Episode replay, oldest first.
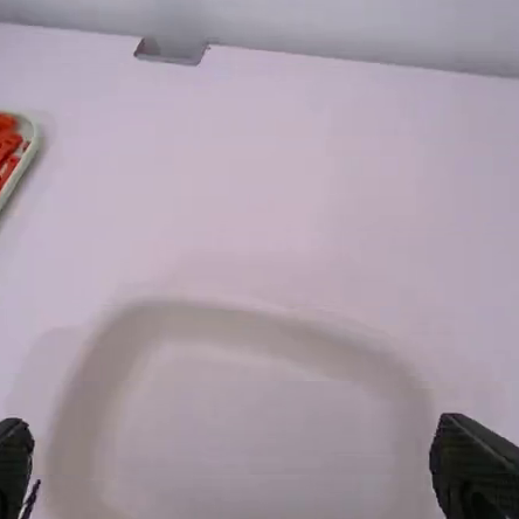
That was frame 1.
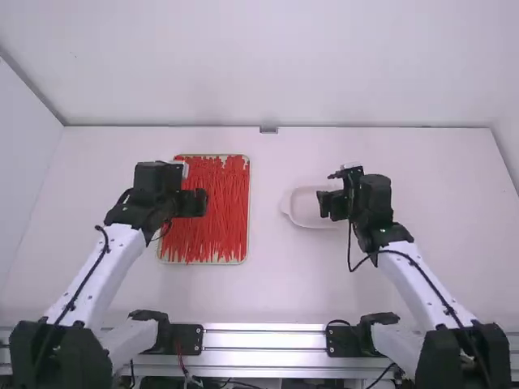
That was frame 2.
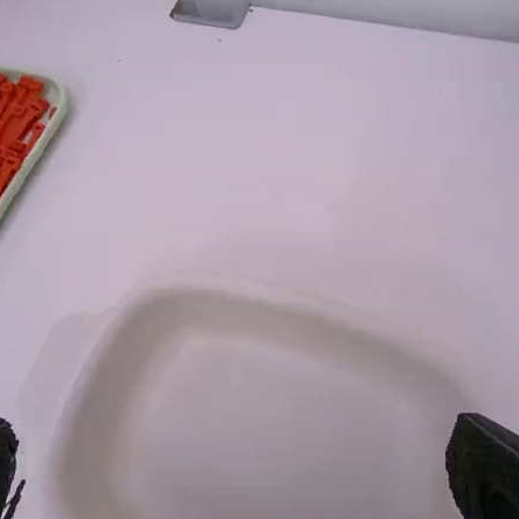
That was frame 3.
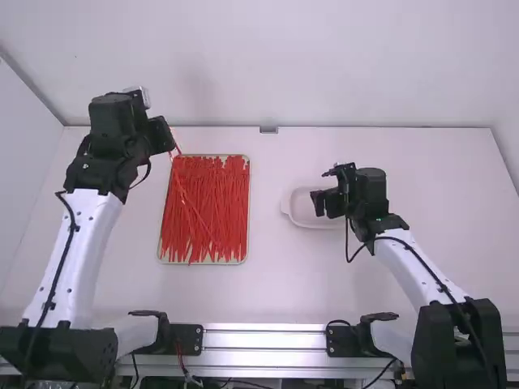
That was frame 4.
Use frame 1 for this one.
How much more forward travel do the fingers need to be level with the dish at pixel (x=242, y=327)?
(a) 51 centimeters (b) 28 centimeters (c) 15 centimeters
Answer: (c) 15 centimeters
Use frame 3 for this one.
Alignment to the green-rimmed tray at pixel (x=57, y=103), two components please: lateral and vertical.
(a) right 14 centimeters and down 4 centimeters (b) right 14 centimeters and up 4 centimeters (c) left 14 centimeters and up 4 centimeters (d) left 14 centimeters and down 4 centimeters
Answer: (c) left 14 centimeters and up 4 centimeters
